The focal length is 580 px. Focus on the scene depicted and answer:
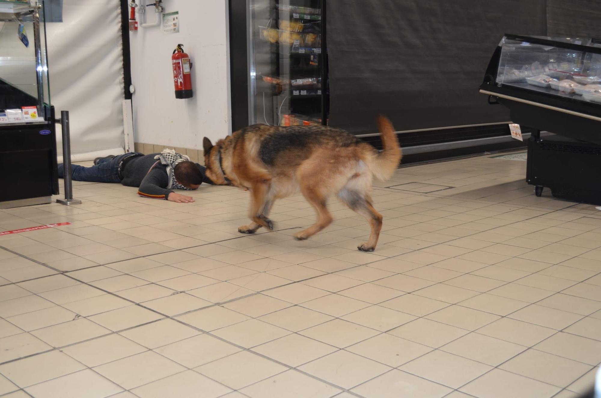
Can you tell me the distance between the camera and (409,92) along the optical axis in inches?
388

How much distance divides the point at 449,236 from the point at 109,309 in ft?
10.2

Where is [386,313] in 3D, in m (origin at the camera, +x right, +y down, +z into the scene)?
(0.51, 0.67, 3.43)

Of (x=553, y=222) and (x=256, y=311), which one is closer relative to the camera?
(x=256, y=311)

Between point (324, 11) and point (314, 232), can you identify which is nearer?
point (314, 232)

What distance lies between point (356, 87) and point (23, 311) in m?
6.45

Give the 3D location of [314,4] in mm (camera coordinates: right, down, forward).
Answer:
(201, -2808, 8383)

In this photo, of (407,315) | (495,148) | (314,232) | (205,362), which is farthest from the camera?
(495,148)

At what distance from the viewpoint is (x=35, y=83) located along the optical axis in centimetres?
655

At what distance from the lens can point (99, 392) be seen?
8.31 ft

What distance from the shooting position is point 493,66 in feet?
23.4

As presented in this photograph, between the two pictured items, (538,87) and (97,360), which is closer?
(97,360)

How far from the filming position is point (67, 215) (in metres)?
6.16

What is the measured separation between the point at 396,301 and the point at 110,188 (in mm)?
5251

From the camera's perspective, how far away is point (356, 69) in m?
8.89

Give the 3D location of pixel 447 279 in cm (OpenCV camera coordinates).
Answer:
(103, 56, 406)

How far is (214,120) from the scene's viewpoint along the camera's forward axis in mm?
8703

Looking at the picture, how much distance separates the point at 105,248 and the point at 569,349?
360cm

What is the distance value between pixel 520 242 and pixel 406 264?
1.27 metres

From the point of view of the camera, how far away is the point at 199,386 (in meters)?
2.58

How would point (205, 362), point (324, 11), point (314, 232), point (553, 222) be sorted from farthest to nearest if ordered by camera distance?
point (324, 11) → point (553, 222) → point (314, 232) → point (205, 362)

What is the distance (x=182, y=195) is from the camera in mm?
6934

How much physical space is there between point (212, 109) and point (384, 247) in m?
4.61
